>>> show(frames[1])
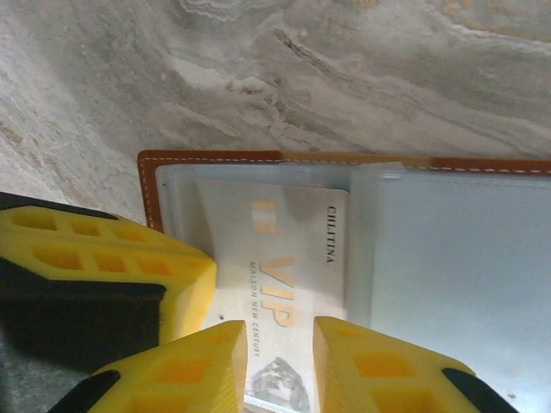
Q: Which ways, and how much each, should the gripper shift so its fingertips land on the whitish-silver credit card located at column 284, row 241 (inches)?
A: Right: 0.1 inches, up: 0.6 inches and forward: 1.0 inches
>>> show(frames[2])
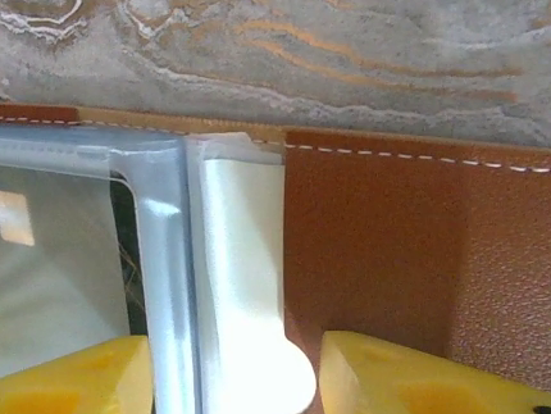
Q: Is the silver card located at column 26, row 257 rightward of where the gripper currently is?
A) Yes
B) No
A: B)
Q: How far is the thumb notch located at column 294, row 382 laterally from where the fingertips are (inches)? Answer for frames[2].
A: Right: 0.4 inches
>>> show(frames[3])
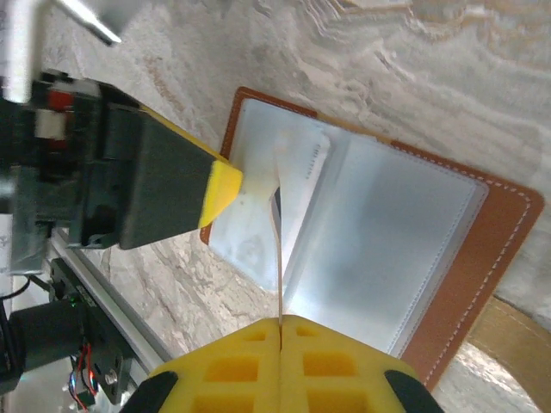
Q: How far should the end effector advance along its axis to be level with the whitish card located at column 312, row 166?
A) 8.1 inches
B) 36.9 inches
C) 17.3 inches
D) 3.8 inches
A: D)
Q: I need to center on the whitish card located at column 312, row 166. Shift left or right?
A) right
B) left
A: A)
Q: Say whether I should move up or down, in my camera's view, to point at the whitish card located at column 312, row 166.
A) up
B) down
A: A)
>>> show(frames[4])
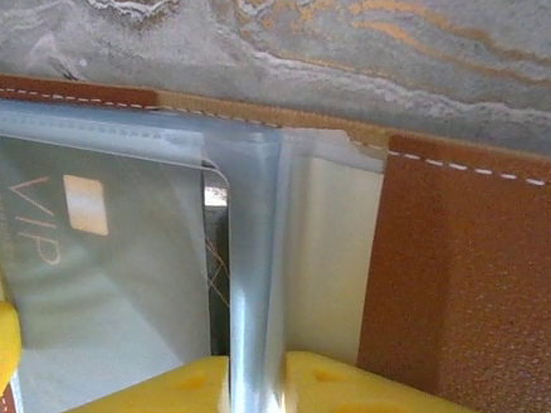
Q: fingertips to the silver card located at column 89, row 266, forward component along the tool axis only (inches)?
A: 0.5 inches
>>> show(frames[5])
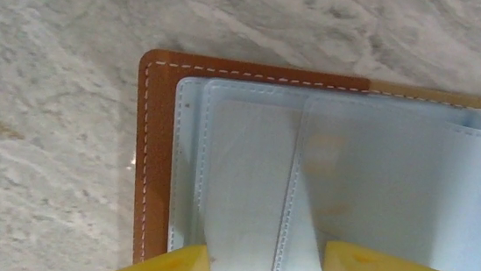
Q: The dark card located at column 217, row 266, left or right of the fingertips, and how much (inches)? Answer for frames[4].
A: Left: 0.3 inches
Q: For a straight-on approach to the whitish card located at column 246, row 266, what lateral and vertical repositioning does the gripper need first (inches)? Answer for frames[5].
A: Left: 0.2 inches and down: 0.3 inches
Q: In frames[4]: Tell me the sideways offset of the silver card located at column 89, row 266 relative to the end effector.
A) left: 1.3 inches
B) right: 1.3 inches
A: A)
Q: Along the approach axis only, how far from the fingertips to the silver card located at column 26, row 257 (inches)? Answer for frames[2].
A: 0.4 inches
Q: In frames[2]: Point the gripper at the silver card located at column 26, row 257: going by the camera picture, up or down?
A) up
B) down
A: A)
